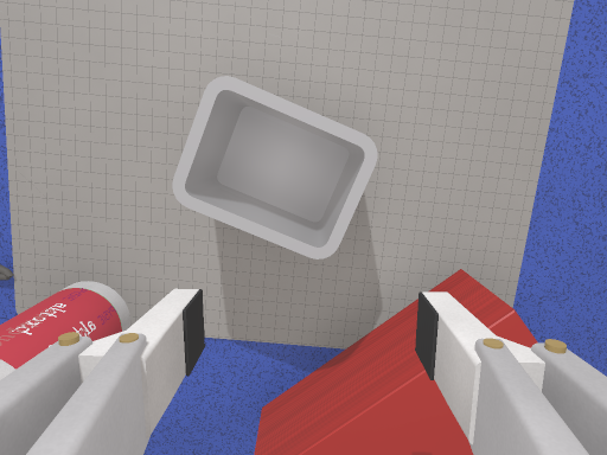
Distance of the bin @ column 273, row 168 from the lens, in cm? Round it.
approx. 28 centimetres
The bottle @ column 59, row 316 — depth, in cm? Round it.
approx. 25 centimetres
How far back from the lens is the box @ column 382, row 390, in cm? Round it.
approx. 24 centimetres
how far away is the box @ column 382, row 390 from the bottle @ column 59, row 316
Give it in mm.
approx. 203 millimetres
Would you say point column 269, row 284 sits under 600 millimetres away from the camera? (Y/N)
Y
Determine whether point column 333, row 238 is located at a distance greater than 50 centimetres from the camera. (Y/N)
N
